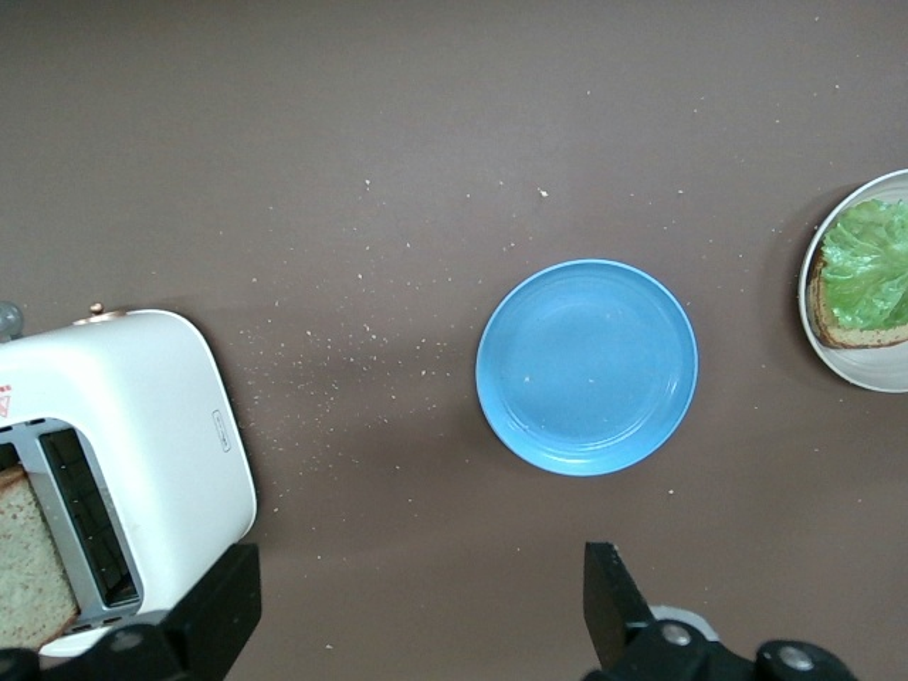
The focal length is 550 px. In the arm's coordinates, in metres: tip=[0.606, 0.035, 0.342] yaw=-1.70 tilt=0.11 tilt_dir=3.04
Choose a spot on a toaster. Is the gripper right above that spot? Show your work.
Toaster: pixel (118, 424)
Spot straight below the gripper: (446, 339)
Offset right in the image ≈ -0.210 m
Offset up in the image ≈ -0.021 m
Image right, in the arm's axes = (cos(yaw), sin(yaw)) = (cos(-1.70), sin(-1.70)) = (-0.129, -0.992)
Image up, in the arm's axes = (-sin(yaw), cos(yaw)) = (0.992, -0.129)
Move = offset right · image right + offset up · image up = -0.210 · (-0.129, -0.992) + (-0.021) · (0.992, -0.129) = (0.006, 0.211) m
Goal = tip + move = (0.606, 0.035) + (0.006, 0.211) = (0.612, 0.246) m
Distance to move = √(0.006² + 0.211²) = 0.211 m
Lined up (within 0.02 m)? 0.211 ≥ 0.02, so no
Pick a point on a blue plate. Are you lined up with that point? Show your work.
Blue plate: pixel (588, 358)
Spot straight below the gripper: (446, 339)
Offset right in the image ≈ 0.131 m
Offset up in the image ≈ -0.019 m
Image right, in the arm's axes = (cos(yaw), sin(yaw)) = (cos(-1.70), sin(-1.70)) = (-0.129, -0.992)
Image up, in the arm's axes = (-sin(yaw), cos(yaw)) = (0.992, -0.129)
Move = offset right · image right + offset up · image up = 0.131 · (-0.129, -0.992) + (-0.019) · (0.992, -0.129) = (-0.036, -0.128) m
Goal = tip + move = (0.606, 0.035) + (-0.036, -0.128) = (0.570, -0.093) m
Distance to move = √((-0.036)² + (-0.128)²) = 0.133 m
Lined up (within 0.02 m)? 0.133 ≥ 0.02, so no
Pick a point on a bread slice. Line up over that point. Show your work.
Bread slice: pixel (39, 606)
Spot straight below the gripper: (446, 339)
Offset right in the image ≈ -0.261 m
Offset up in the image ≈ -0.133 m
Image right, in the arm's axes = (cos(yaw), sin(yaw)) = (cos(-1.70), sin(-1.70)) = (-0.129, -0.992)
Image up, in the arm's axes = (-sin(yaw), cos(yaw)) = (0.992, -0.129)
Move = offset right · image right + offset up · image up = -0.261 · (-0.129, -0.992) + (-0.133) · (0.992, -0.129) = (-0.098, 0.276) m
Goal = tip + move = (0.606, 0.035) + (-0.098, 0.276) = (0.508, 0.311) m
Distance to move = √((-0.098)² + 0.276²) = 0.293 m
Lined up before moving (within 0.02 m)? 0.293 ≥ 0.02, so no
